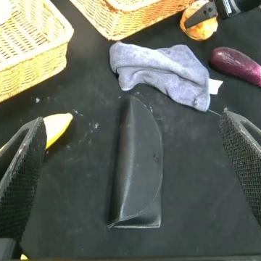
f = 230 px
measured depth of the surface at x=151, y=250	0.291 metres
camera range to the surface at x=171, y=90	0.400 metres
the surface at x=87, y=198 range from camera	0.290 metres
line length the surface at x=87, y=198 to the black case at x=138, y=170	0.073 metres
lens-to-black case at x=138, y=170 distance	0.294 metres
